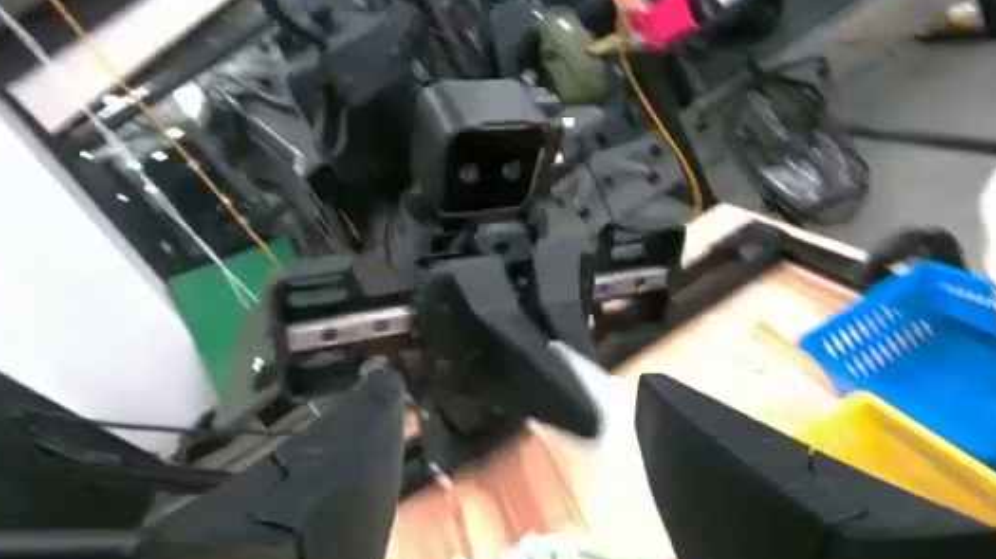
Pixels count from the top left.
### Left or right of the claw is the yellow bin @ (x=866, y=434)?
right

### By how much should the gripper move forward to bring its tips level with the yellow bin (meters)? Digits only.
0.232

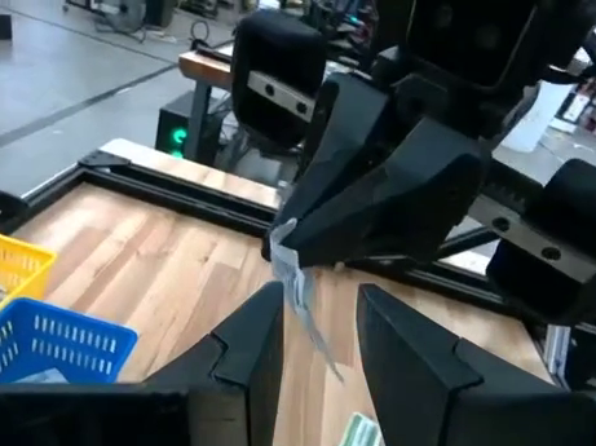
### Left or right of the claw is the blue bin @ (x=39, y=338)?
left

### By how much should the gripper move forward to bring its tips level with the blue bin (meters)? Digits only.
0.223

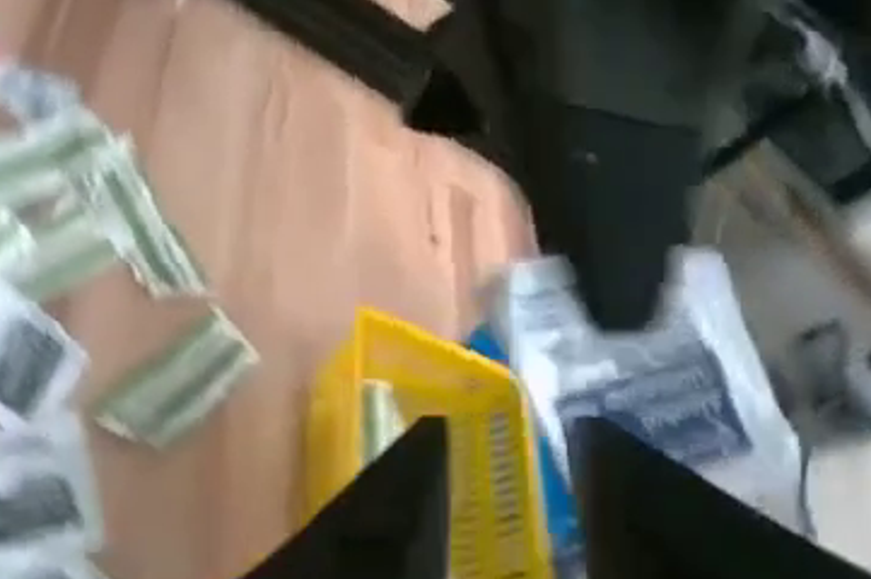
### Left or right of the claw is the green-striped bandage packet @ (x=160, y=399)?
left

### By how much should the gripper move forward to bring its tips level with the green-striped bandage packet @ (x=160, y=399) (meters)? Digits only.
0.197

